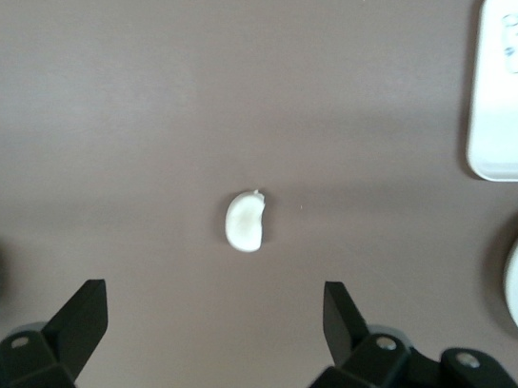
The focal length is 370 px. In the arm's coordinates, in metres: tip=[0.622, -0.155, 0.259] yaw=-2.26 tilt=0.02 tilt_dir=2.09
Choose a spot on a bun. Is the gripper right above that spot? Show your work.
Bun: at (245, 222)
Going straight down, the gripper lands at: (231, 191)
Error right in the image ≈ 0.015 m
Error up in the image ≈ -0.031 m
Image right, in the arm's axes = (cos(yaw), sin(yaw)) = (cos(-2.26), sin(-2.26)) = (-0.636, -0.772)
Image up, in the arm's axes = (-sin(yaw), cos(yaw)) = (0.772, -0.636)
Move = error right · image right + error up · image up = 0.015 · (-0.636, -0.772) + (-0.031) · (0.772, -0.636) = (-0.033, 0.008) m
Target = tip + move = (0.622, -0.155) + (-0.033, 0.008) = (0.589, -0.147) m
Length of the move = √((-0.033)² + 0.008²) = 0.034 m
Lined up (within 0.02 m)? 0.034 ≥ 0.02, so no
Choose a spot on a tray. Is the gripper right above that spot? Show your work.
Tray: at (507, 85)
Going straight down, the gripper lands at: (231, 191)
Error right in the image ≈ 0.313 m
Error up in the image ≈ 0.118 m
Image right, in the arm's axes = (cos(yaw), sin(yaw)) = (cos(-2.26), sin(-2.26)) = (-0.636, -0.772)
Image up, in the arm's axes = (-sin(yaw), cos(yaw)) = (0.772, -0.636)
Move = error right · image right + error up · image up = 0.313 · (-0.636, -0.772) + 0.118 · (0.772, -0.636) = (-0.108, -0.317) m
Target = tip + move = (0.622, -0.155) + (-0.108, -0.317) = (0.514, -0.472) m
Length of the move = √((-0.108)² + (-0.317)²) = 0.335 m
Lined up (within 0.02 m)? 0.335 ≥ 0.02, so no
